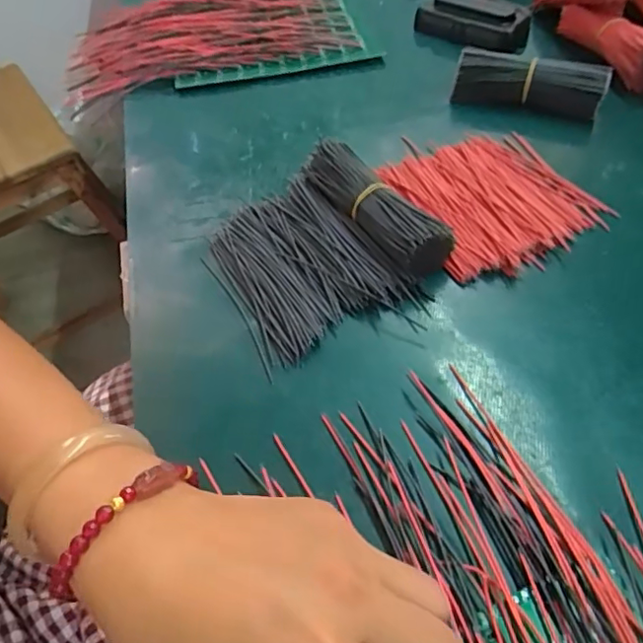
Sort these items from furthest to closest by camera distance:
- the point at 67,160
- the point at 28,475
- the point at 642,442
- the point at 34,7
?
1. the point at 34,7
2. the point at 67,160
3. the point at 642,442
4. the point at 28,475

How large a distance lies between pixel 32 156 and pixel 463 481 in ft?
2.812

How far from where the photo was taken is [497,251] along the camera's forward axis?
352 mm

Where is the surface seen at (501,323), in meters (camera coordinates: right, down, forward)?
(0.106, 0.001, 0.332)

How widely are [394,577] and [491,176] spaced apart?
0.965ft

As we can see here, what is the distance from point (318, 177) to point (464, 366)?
17.0cm

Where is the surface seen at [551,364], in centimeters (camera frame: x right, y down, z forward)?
(12.6, 2.3, 30.8)

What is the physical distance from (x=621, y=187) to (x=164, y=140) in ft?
1.179

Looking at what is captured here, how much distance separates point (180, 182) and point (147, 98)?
0.469 feet

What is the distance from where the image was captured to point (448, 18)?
52.9 cm

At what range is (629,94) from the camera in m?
0.457

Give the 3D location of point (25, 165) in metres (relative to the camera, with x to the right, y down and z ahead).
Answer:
(-0.452, -0.239, 0.861)

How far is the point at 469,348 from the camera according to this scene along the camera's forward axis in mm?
322

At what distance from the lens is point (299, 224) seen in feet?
1.258

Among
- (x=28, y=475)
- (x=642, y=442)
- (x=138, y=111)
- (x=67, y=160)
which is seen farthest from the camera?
(x=67, y=160)

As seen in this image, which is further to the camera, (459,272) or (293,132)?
(293,132)

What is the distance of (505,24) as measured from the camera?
50.3 centimetres

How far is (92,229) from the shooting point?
4.699ft

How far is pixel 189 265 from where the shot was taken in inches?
14.99

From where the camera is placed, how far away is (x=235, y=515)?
20.8 cm

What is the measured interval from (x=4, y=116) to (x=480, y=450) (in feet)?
3.250

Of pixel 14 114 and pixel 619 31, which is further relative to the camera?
pixel 14 114

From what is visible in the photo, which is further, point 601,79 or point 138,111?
point 138,111
